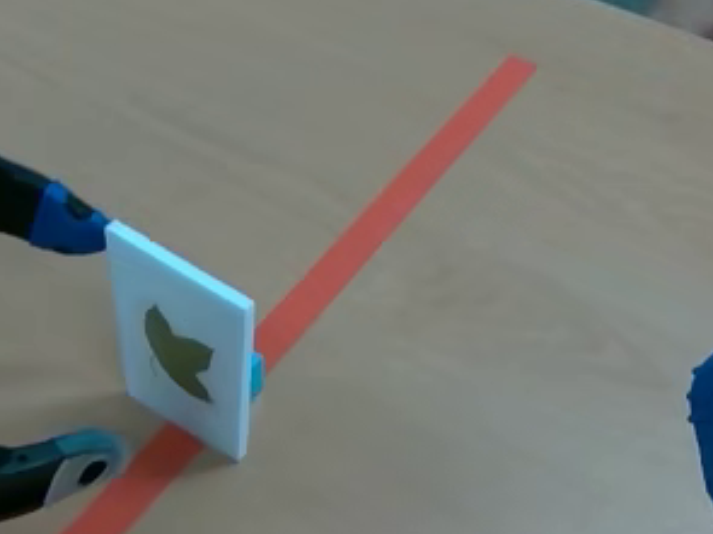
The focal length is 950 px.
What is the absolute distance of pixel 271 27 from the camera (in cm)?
60.6

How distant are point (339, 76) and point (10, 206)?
0.27 m

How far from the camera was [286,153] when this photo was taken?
0.52m

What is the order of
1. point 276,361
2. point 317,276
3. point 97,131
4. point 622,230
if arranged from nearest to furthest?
1. point 276,361
2. point 317,276
3. point 622,230
4. point 97,131

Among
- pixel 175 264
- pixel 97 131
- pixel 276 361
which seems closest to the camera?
pixel 175 264

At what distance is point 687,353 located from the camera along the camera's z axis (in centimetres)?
43.3

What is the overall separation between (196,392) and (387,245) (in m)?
0.14

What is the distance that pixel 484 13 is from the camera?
628 mm

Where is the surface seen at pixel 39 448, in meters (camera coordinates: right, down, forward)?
(-0.098, 0.056, 0.292)

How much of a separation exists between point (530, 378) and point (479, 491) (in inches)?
2.58

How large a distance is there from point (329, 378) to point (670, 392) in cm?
15.3

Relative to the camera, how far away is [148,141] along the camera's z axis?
52.4 cm

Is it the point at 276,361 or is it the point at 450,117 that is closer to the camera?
the point at 276,361

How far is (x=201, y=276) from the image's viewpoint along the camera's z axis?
1.084 ft

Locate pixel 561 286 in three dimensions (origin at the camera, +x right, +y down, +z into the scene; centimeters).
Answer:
(10.1, 1.0, 46.1)

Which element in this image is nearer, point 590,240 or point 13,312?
point 13,312

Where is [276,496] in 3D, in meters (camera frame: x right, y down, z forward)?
(-0.032, 0.092, 0.373)

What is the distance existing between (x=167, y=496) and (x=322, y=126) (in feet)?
0.80

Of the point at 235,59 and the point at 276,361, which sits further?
the point at 235,59

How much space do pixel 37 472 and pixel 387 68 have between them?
1.194 ft

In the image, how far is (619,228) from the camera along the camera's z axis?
0.49 m

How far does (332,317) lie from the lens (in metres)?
0.44

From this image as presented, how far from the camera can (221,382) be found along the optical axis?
1.171 feet
